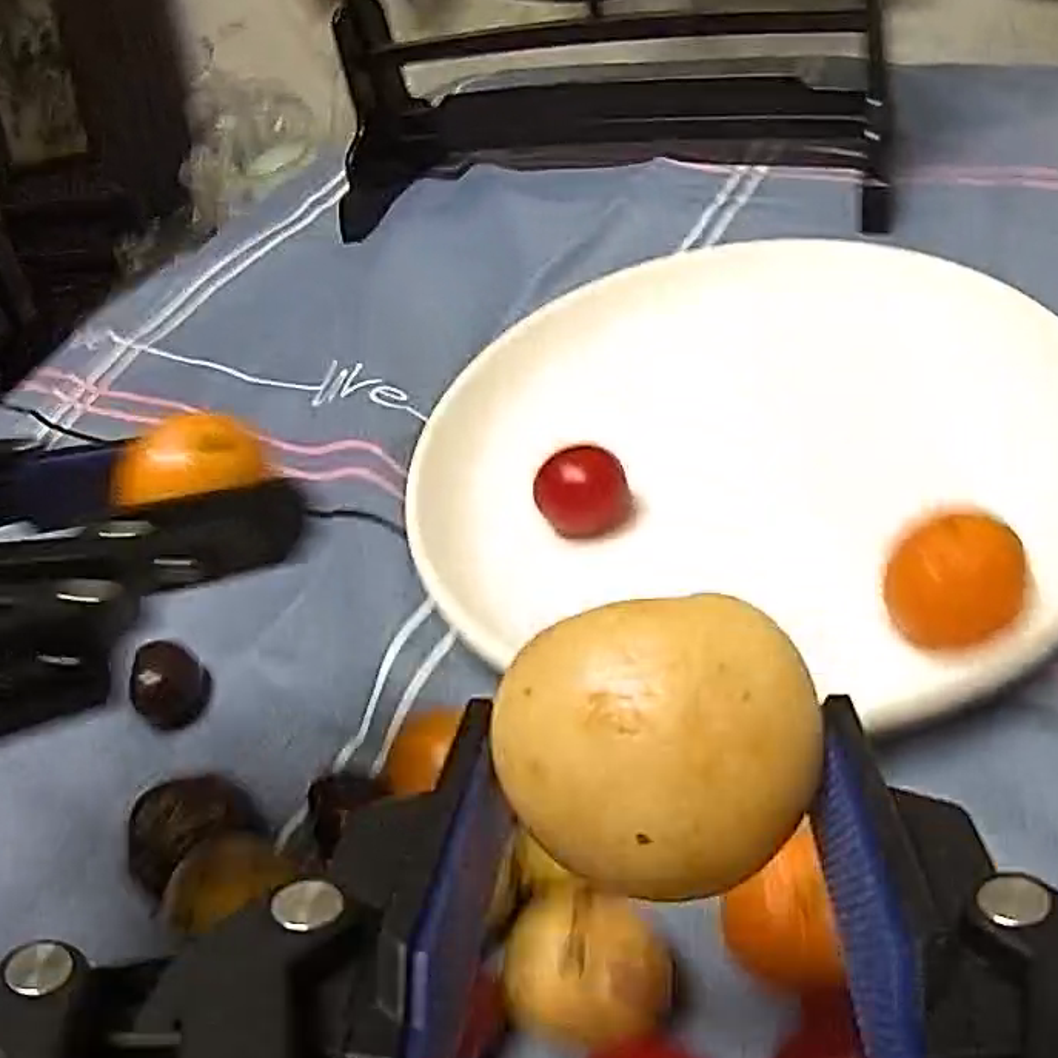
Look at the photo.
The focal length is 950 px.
Suppose the yellow-tan round fruit seen at (656, 744) and the dark small fruit seen at (167, 681) were aligned directly in front of the lens, one behind the other. Which would be hidden, the yellow-tan round fruit seen at (656, 744) or the dark small fruit seen at (167, 681)? the dark small fruit
If a background remover erased everything farther away than the nearer of the dark small fruit seen at (167, 681) and the yellow-tan round fruit seen at (656, 744), would the dark small fruit seen at (167, 681) be erased? yes
To bring the dark small fruit seen at (167, 681) toward the yellow-tan round fruit seen at (656, 744), should the gripper drag it leftward in the image? no
Suppose the dark small fruit seen at (167, 681) is to be moved into the yellow-tan round fruit seen at (656, 744)'s column of the photo. Is the needed shift toward the right? yes
